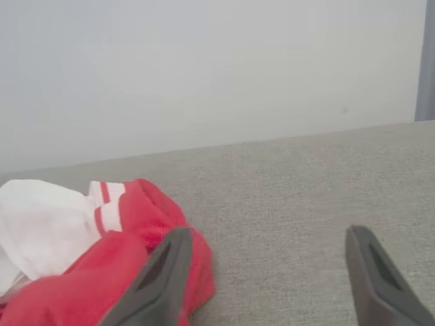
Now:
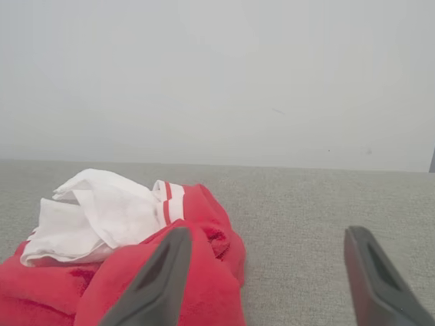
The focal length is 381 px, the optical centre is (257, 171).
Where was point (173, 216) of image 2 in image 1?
[107, 226]
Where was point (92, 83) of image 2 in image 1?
[25, 80]
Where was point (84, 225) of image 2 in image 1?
[1, 255]
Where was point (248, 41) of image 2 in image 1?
[193, 4]
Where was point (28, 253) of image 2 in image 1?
out of view
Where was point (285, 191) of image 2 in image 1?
[257, 168]
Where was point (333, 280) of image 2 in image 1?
[323, 269]
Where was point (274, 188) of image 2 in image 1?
[243, 167]
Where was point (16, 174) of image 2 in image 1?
out of view
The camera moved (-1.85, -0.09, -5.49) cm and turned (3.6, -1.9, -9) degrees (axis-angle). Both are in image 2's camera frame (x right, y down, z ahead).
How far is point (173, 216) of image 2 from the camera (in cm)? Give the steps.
Match in image 1: (107, 226)
Lens distortion: small
With the camera's turn undone = (107, 226) rotated by (-3.6, 1.9, 9) degrees = (112, 227)
Disparity in x = 112 - 173 = -61 px
Pixels from centre = 112 - 257 = -145 px
Depth = (focal length × move right - pixels from centre × move ahead) / disparity = (381 × (-1.85) - (-145) × (-5.49)) / (-61) = (-704.85 - 796.05) / (-61) = -1500.9 / (-61) = 24.6 cm
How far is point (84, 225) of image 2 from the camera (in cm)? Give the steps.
Match in image 1: (1, 255)
Lens distortion: small
With the camera's turn undone = (1, 255) rotated by (-3.6, 1.9, 9) degrees = (4, 238)
Disparity in x = 4 - 84 = -80 px
Pixels from centre = 4 - 257 = -253 px
Depth = (focal length × move right - pixels from centre × move ahead) / disparity = (381 × (-1.85) - (-253) × (-5.49)) / (-80) = (-704.85 - 1388.97) / (-80) = -2093.82 / (-80) = 26.2 cm
